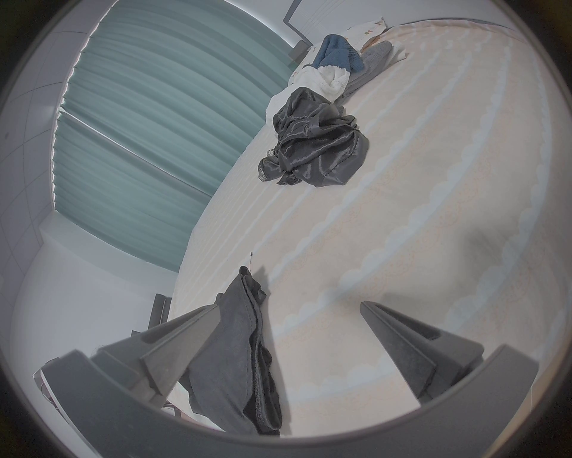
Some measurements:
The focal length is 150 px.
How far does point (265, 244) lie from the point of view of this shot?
Maybe 27.5 cm.
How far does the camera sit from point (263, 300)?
It's about 20.5 cm away.
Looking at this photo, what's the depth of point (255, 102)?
It's 118.8 cm away.
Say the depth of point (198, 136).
Close to 124.3 cm.
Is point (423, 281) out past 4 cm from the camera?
yes
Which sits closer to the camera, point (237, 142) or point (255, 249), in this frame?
Point (255, 249) is closer to the camera.
